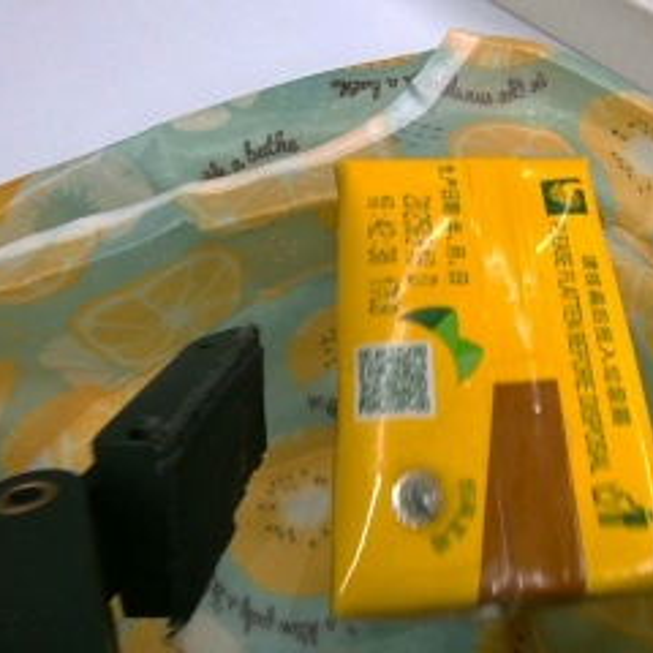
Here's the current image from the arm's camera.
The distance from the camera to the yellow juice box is 6.8 centimeters.
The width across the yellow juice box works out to 3.7 centimeters.
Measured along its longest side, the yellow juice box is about 6.1 centimeters.
